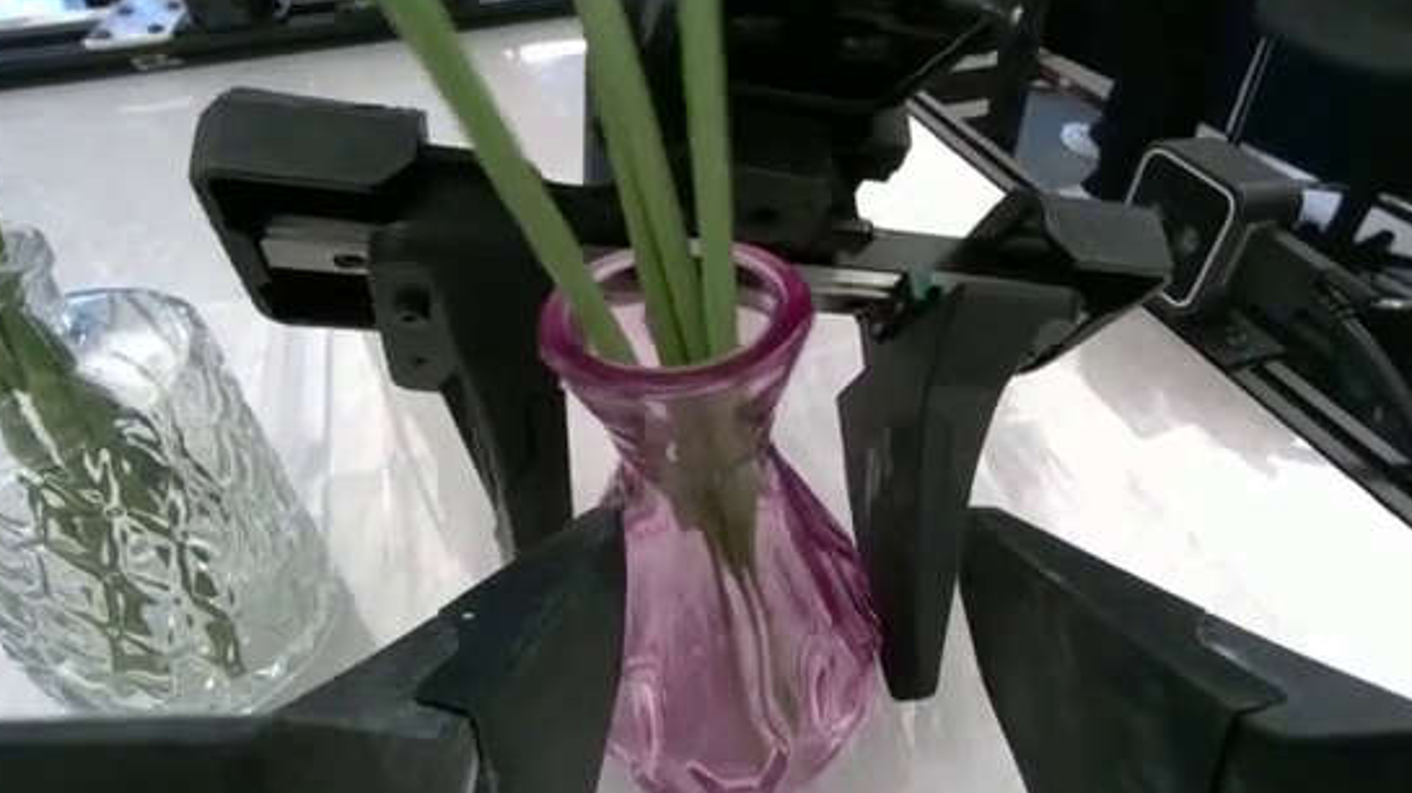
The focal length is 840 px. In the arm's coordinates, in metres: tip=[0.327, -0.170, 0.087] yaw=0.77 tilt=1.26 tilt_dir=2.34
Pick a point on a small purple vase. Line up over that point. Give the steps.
Small purple vase: pixel (750, 677)
Spot straight below the gripper: (780, 739)
Gap right in the image ≈ -0.005 m
Gap up in the image ≈ 0.005 m
Image right, in the arm's axes = (cos(yaw), sin(yaw)) = (cos(0.77), sin(0.77)) = (0.718, 0.696)
Image up, in the arm's axes = (-sin(yaw), cos(yaw)) = (-0.696, 0.718)
Move = gap right × image right + gap up × image up = -0.005 × (0.718, 0.696) + 0.005 × (-0.696, 0.718) = (-0.007, 0.000) m
Goal = tip + move = (0.327, -0.170) + (-0.007, 0.000) = (0.320, -0.170) m
Length of the move = √((-0.007)² + 0.000²) = 0.007 m
Lined up before moving (within 0.02 m)? 0.007 < 0.02, so yes
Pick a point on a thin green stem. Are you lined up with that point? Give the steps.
Thin green stem: pixel (721, 278)
Spot straight below the gripper: (780, 739)
Gap right in the image ≈ -0.009 m
Gap up in the image ≈ 0.019 m
Image right, in the arm's axes = (cos(yaw), sin(yaw)) = (cos(0.77), sin(0.77)) = (0.718, 0.696)
Image up, in the arm's axes = (-sin(yaw), cos(yaw)) = (-0.696, 0.718)
Move = gap right × image right + gap up × image up = -0.009 × (0.718, 0.696) + 0.019 × (-0.696, 0.718) = (-0.020, 0.007) m
Goal = tip + move = (0.327, -0.170) + (-0.020, 0.007) = (0.307, -0.163) m
Length of the move = √((-0.020)² + 0.007²) = 0.021 m
Lined up (within 0.02 m)? 0.021 ≥ 0.02, so no
